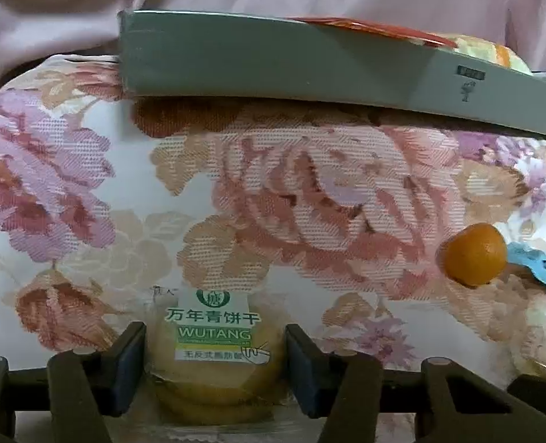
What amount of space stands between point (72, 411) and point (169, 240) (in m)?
0.132

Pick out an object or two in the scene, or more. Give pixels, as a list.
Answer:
- clear biscuit pack (217, 357)

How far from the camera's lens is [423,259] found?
226mm

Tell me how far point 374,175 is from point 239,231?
79 millimetres

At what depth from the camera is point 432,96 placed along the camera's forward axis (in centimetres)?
21.5

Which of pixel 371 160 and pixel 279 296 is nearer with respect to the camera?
pixel 279 296

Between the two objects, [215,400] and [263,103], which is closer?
[215,400]

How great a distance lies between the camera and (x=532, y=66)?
0.597 metres

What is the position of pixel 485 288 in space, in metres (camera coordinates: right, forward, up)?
(0.119, 0.216, -0.036)

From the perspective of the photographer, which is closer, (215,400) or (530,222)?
(215,400)

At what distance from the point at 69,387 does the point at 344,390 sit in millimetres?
57

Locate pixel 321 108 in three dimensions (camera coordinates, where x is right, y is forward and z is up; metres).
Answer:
(0.027, 0.221, 0.059)

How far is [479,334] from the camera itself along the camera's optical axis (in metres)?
0.185

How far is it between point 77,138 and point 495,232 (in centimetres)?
22.7

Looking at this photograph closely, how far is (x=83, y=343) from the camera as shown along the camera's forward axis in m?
0.144

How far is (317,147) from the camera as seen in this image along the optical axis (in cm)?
21.7

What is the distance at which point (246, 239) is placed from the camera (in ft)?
0.675

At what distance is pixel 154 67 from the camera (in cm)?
16.6
